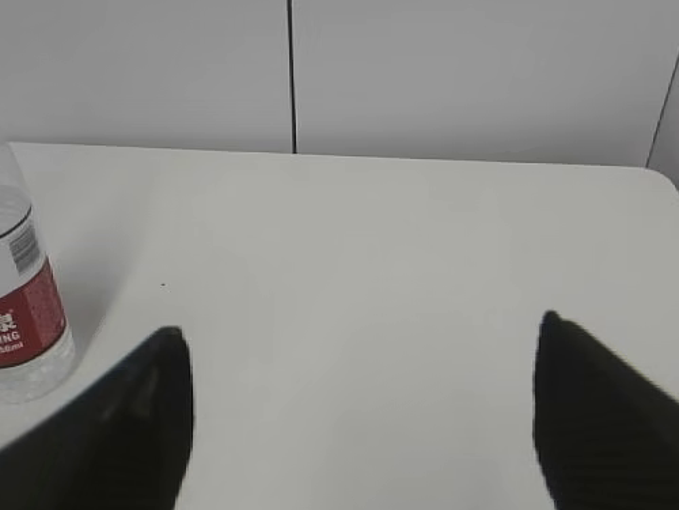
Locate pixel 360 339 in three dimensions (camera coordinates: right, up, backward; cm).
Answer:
(1.5, -6.0, -47.6)

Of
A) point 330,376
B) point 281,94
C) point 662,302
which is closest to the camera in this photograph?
point 330,376

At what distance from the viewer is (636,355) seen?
463 mm

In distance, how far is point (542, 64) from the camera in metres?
0.65

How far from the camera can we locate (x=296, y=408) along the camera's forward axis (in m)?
0.43

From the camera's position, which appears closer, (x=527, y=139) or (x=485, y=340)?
(x=485, y=340)

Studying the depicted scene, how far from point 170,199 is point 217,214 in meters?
0.05

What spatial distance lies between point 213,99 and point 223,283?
0.24 meters

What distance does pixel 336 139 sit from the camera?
2.300ft

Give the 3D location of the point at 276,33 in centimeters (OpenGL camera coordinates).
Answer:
(-6.0, 21.1, -63.2)

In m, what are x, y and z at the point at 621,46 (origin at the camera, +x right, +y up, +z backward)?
(0.276, 0.204, -0.638)

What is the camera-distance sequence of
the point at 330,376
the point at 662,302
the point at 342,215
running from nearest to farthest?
the point at 330,376
the point at 662,302
the point at 342,215

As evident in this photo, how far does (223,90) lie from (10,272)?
0.35m

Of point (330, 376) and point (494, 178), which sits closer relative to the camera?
point (330, 376)

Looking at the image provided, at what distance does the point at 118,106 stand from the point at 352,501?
0.48 m

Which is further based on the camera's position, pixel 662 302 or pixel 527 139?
pixel 527 139

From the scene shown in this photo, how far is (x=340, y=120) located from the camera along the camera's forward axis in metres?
0.69

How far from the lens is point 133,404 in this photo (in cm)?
9.5

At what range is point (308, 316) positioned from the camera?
1.624ft

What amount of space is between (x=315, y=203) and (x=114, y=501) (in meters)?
0.53

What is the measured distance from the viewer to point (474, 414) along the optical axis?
16.66 inches

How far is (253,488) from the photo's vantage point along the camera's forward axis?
1.257 feet

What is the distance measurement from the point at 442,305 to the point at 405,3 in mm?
294
